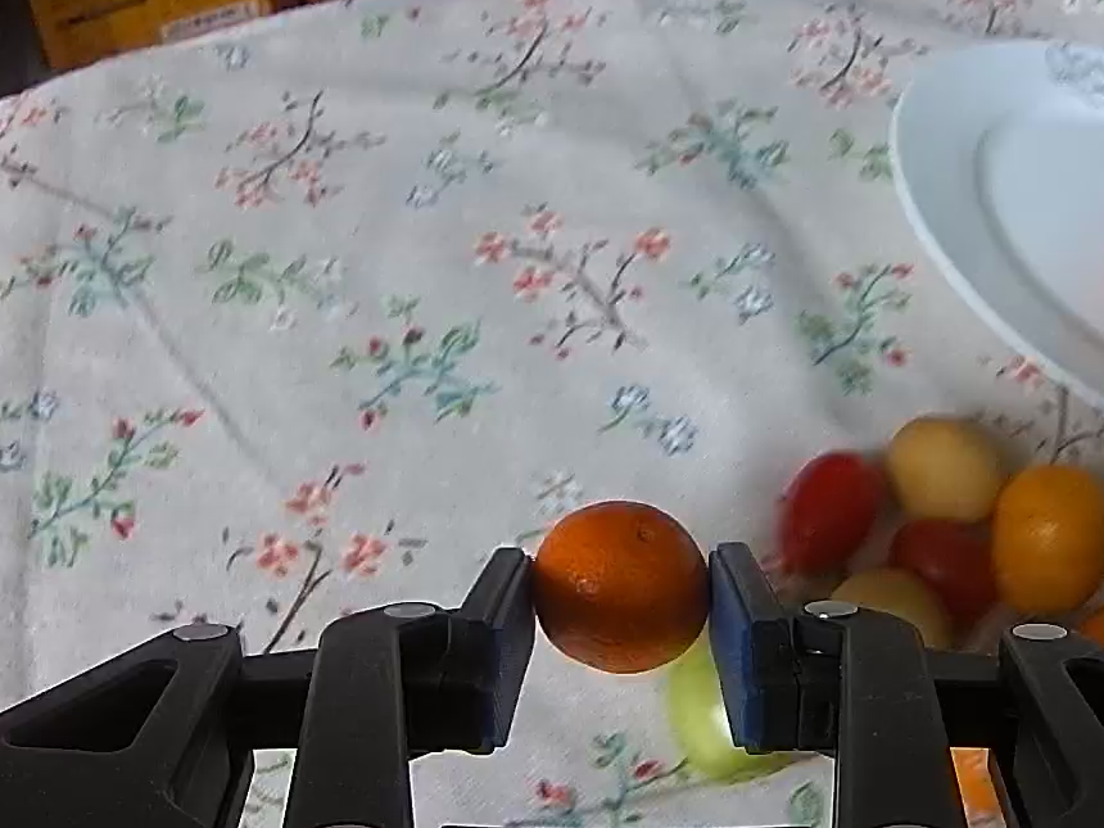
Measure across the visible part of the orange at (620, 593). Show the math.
Real span ≈ 2.6 cm
Edges: (620, 502), (620, 672)
Span in the image = 672 − 502 = 170 px
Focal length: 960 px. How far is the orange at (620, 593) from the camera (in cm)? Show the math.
Distance from the camera = focal length × real span / span in the image = 960 × 2.6 / 170 = 14.7 cm
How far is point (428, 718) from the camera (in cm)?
10.2
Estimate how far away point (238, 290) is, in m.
0.254
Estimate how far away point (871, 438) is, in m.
0.234
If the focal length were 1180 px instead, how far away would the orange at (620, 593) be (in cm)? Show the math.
Distance from the camera = focal length × real span / span in the image = 1180 × 2.6 / 170 = 18.0 cm
